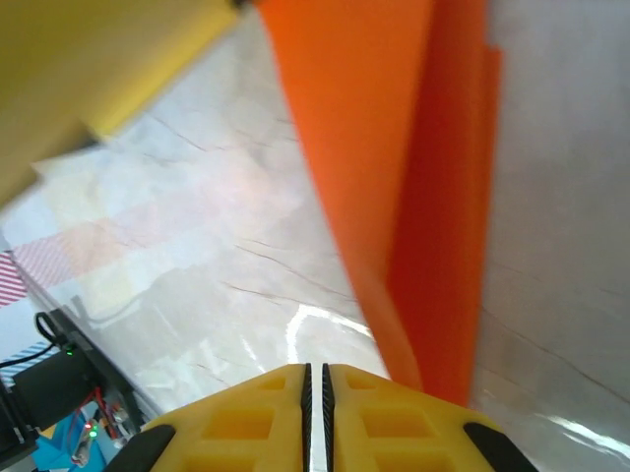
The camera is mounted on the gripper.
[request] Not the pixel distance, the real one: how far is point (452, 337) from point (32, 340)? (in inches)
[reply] about 30 inches
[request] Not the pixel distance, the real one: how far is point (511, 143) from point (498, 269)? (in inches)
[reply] about 1 inch
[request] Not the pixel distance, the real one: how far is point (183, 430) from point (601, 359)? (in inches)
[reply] about 3 inches
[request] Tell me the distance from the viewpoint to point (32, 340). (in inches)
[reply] about 25 inches
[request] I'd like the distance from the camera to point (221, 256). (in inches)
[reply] about 5 inches
